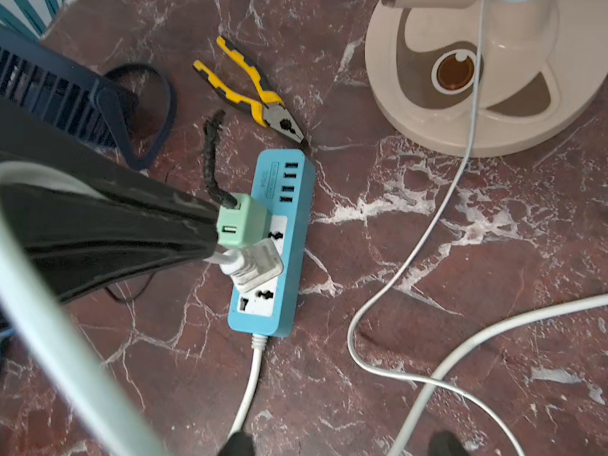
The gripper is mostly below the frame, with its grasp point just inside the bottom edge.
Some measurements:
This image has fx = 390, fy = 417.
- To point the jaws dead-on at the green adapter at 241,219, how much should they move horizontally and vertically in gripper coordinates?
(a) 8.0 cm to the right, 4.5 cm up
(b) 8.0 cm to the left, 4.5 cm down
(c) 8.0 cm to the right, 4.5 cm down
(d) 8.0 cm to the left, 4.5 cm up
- b
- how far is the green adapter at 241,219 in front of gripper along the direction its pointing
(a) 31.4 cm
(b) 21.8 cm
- b
